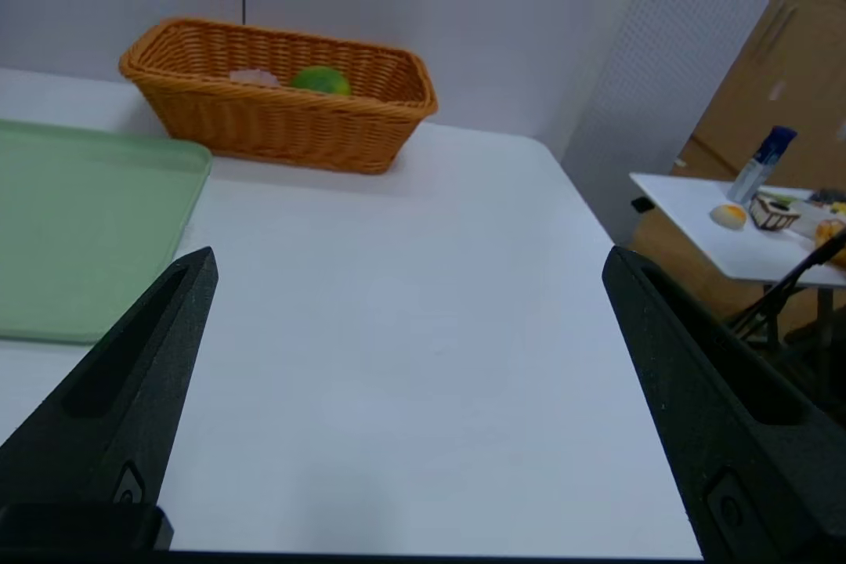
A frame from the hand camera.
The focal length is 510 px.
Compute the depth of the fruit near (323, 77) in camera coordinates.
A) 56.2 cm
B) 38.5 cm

A

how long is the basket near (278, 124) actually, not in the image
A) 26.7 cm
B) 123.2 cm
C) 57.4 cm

A

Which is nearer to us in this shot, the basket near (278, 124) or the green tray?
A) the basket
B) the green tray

B

